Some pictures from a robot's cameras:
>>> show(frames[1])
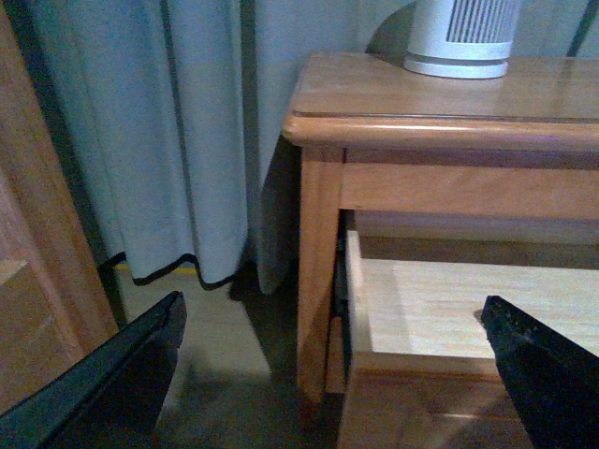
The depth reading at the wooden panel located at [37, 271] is 37cm.
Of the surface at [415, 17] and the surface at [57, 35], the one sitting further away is the surface at [57, 35].
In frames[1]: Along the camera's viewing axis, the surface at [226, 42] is 59cm out.
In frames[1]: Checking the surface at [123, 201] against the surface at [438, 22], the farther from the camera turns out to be the surface at [123, 201].
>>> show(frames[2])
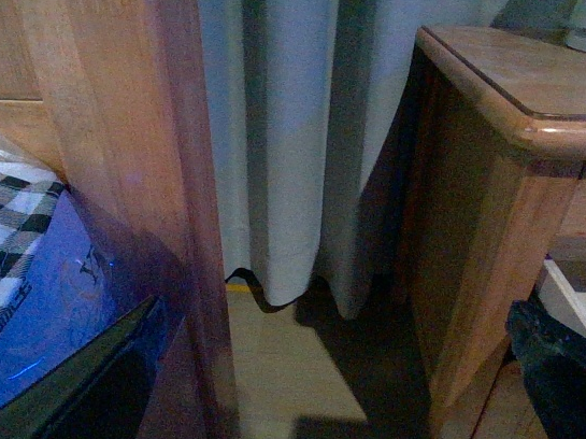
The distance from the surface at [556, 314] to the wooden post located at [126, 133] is 33cm.
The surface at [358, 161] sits 67cm from the camera.
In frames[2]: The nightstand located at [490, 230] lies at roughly 37cm from the camera.
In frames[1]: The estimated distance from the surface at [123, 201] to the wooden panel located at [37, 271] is 36cm.
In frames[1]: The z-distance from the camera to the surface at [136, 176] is 68cm.
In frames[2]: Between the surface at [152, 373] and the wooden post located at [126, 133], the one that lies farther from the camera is the wooden post located at [126, 133].
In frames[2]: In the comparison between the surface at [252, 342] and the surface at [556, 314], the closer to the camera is the surface at [556, 314].
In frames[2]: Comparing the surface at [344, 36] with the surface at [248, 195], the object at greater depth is the surface at [248, 195].
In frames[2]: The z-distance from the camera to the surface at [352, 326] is 81cm.
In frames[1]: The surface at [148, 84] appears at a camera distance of 63cm.
